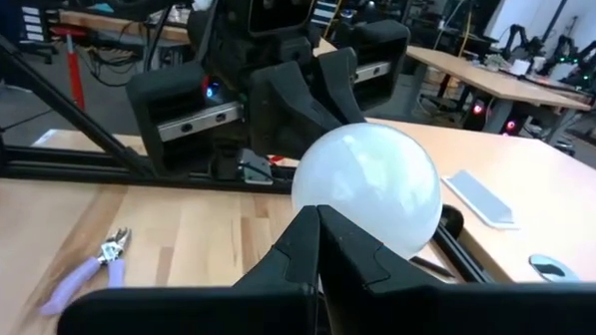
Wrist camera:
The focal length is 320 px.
What's the distance from my viewpoint to the surface at x=27, y=36, in inches? Leave out the unit.
Answer: 63.9
What depth would a depth sensor at the camera report for the surface at x=280, y=251, in inches? Leave out the unit.
Answer: 2.8
Please compare the surface at x=403, y=201 and the surface at x=83, y=52 and say which is nearer to the camera.
Answer: surface at x=403, y=201
I want to know how far the surface at x=322, y=64 is from the camera. Report lengths in inches. Leave out the unit.
Answer: 7.4
Calculate the distance from the surface at x=386, y=184 to the surface at x=280, y=251. Report lengths in inches. Leave out the unit.
Answer: 3.2
distance camera the surface at x=214, y=180
Report lengths in inches. Leave out the unit.
Answer: 22.1
